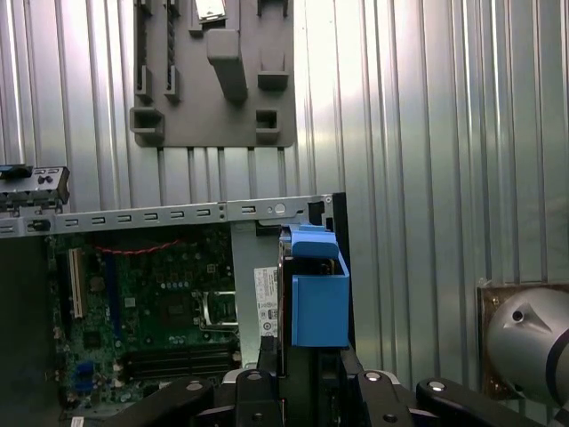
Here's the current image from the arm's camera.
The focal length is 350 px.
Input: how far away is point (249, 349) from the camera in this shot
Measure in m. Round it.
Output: About 0.31 metres from the camera.
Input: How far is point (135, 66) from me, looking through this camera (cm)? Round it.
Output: That's 43 centimetres.
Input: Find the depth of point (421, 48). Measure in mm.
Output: Depth: 473 millimetres.
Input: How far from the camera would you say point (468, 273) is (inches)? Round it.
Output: Approximately 19 inches.
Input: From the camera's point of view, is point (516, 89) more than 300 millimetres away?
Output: Yes
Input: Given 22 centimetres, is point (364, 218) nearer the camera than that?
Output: No
